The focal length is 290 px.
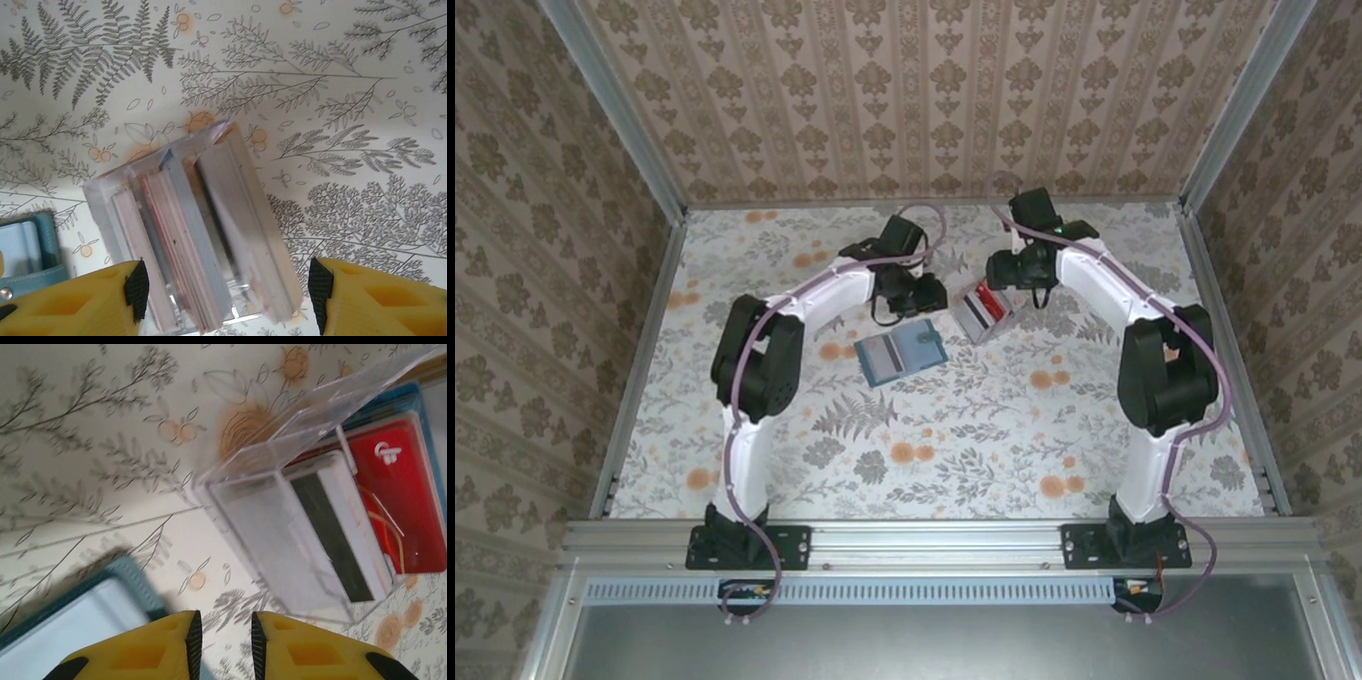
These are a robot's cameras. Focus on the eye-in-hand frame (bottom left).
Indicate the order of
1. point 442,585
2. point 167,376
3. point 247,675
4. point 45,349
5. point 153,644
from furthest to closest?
point 442,585
point 247,675
point 167,376
point 45,349
point 153,644

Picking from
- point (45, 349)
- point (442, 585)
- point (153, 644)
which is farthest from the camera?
point (442, 585)

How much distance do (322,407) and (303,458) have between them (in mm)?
32

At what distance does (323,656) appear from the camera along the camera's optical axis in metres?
0.070

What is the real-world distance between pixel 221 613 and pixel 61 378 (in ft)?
0.448

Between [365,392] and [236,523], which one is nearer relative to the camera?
[365,392]

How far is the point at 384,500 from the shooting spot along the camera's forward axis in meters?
0.135

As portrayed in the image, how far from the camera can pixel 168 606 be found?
14.8cm

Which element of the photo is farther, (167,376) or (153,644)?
(167,376)

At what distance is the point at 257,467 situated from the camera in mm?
129

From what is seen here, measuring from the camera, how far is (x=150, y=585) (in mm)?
141

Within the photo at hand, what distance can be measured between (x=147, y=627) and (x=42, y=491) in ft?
0.246

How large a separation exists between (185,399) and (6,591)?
4.38 inches

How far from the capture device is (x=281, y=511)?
131 millimetres

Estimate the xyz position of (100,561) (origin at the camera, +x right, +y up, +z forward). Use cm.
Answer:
(-5.5, -2.2, 12.9)

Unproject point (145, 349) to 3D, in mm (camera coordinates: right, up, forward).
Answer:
(-34, 71, 127)

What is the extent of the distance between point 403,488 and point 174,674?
12.1 centimetres

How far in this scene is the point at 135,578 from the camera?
0.442 ft

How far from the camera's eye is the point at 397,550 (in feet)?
0.488

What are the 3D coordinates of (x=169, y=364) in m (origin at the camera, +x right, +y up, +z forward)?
(-0.025, 0.067, 0.133)

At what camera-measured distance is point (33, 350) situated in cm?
10.7

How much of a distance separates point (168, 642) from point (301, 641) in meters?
0.032
